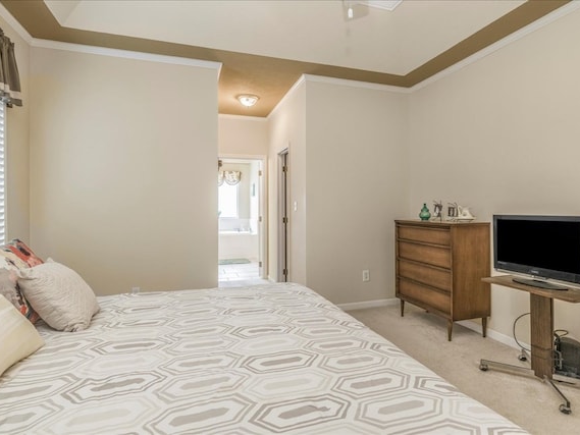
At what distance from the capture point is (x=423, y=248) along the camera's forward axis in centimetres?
339

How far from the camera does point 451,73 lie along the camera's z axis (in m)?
3.60

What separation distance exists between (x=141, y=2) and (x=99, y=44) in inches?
29.6

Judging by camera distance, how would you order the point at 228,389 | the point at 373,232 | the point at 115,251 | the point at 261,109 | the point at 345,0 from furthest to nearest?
1. the point at 261,109
2. the point at 373,232
3. the point at 115,251
4. the point at 345,0
5. the point at 228,389

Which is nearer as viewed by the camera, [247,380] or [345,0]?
[247,380]

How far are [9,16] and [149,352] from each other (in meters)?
2.99

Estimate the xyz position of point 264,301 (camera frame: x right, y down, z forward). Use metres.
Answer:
(-0.16, 0.52, 2.08)

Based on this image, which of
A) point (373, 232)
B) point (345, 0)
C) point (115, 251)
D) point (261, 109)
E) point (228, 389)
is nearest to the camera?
point (228, 389)

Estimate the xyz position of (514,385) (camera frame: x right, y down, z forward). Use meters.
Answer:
(1.55, 1.16, 2.27)

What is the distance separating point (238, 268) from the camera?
684 centimetres

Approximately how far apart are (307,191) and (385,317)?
1675 millimetres

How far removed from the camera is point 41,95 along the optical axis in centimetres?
313

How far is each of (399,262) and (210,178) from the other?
7.53 feet

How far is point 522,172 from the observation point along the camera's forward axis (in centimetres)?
281

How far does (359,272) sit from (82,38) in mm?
3683

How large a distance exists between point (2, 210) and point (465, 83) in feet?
14.2

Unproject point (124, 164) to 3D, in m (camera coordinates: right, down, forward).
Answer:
(-1.61, -0.52, 3.33)

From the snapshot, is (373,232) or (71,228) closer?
(71,228)

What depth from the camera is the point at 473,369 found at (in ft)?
8.29

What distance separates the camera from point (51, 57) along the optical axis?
3.15 meters

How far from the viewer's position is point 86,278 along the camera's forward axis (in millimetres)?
3232

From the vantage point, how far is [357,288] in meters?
4.06
